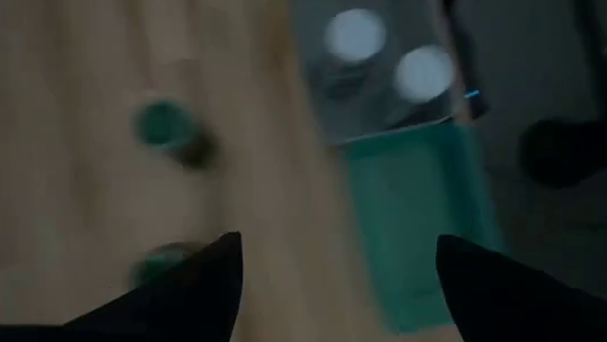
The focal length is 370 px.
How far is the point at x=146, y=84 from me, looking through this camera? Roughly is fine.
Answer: 411 millimeters
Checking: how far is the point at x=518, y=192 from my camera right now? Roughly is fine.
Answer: 1283 millimeters
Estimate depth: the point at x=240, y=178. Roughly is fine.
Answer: 403 millimeters
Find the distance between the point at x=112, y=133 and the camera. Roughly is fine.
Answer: 403 millimeters
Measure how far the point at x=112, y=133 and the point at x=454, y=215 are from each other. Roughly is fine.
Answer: 386 millimeters
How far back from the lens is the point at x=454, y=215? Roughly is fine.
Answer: 404 millimeters
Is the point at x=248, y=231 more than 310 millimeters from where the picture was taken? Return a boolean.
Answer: true
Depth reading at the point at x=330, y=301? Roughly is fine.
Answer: 392 millimeters
